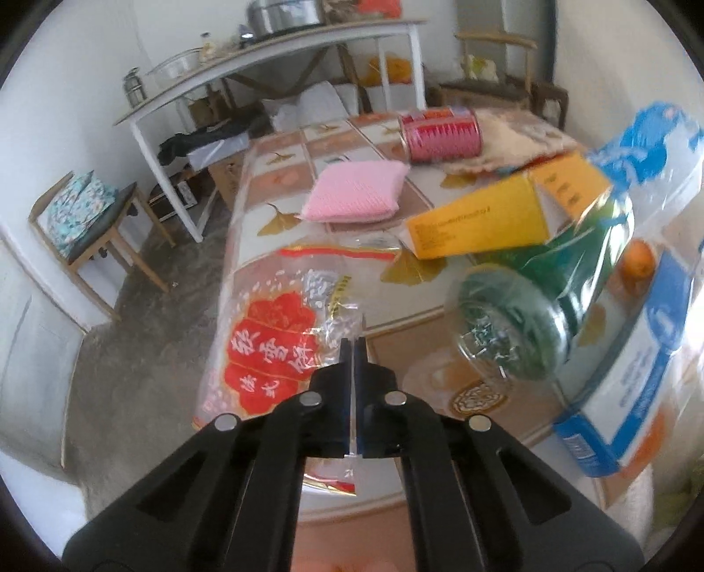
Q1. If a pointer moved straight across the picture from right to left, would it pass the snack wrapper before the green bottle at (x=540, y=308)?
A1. no

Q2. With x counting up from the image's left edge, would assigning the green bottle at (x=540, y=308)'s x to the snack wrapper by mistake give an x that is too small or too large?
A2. too large

